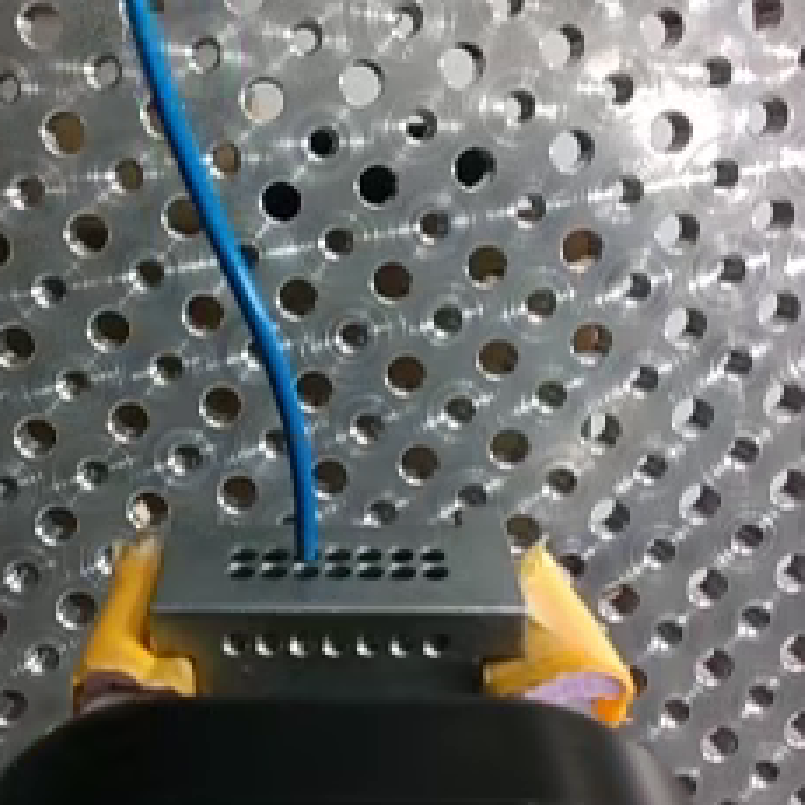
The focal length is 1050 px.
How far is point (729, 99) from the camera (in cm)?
21.4
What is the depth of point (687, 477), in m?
0.233
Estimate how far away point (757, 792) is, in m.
0.253
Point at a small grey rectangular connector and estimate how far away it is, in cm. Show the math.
Pixel: (376, 621)
Endpoints: (151, 612), (522, 607)
Size in pixels = sqrt((522 - 151)^2 + (612 - 607)^2) = 371 px
Physical size ≈ 4.3 cm
Distance from the camera = focal length * physical size / size in pixels = 1050 * 4.3 / 371 = 12.2 cm
